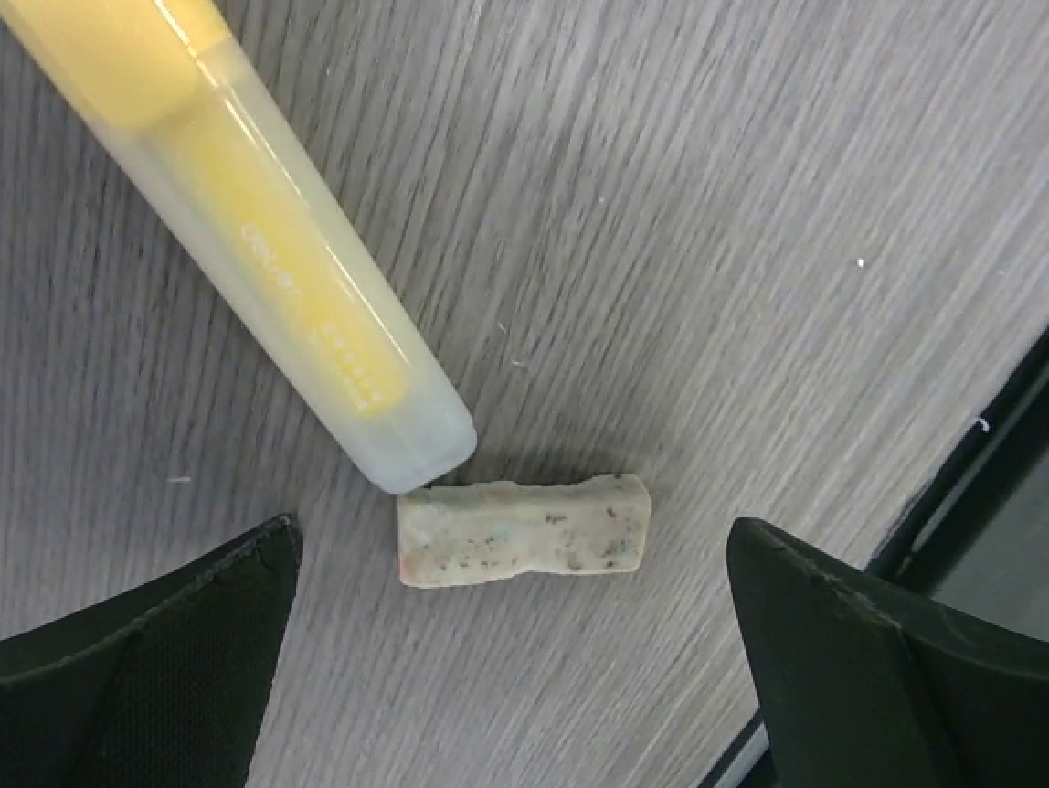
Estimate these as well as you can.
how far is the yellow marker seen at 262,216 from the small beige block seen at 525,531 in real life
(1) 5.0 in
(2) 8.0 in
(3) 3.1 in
(3)
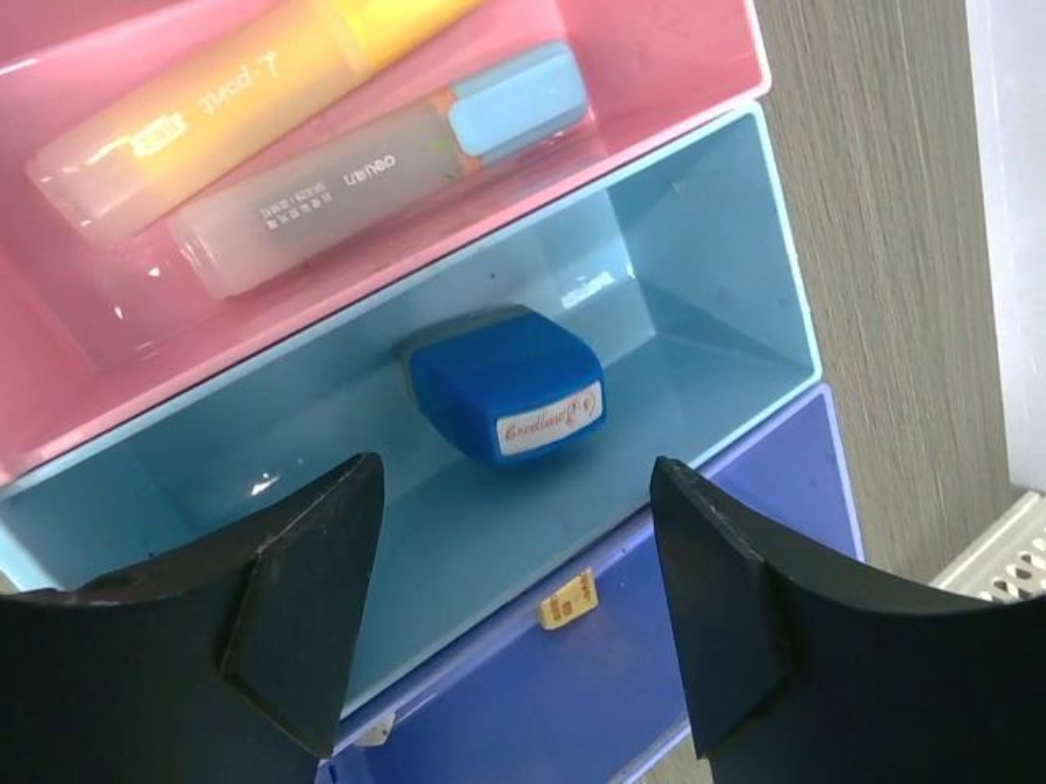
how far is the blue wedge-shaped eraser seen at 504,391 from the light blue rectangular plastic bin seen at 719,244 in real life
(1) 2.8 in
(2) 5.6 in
(1)
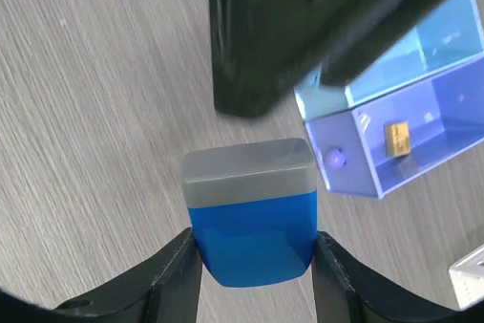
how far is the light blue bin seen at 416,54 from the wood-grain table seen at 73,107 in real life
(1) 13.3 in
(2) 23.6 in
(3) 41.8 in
(1)
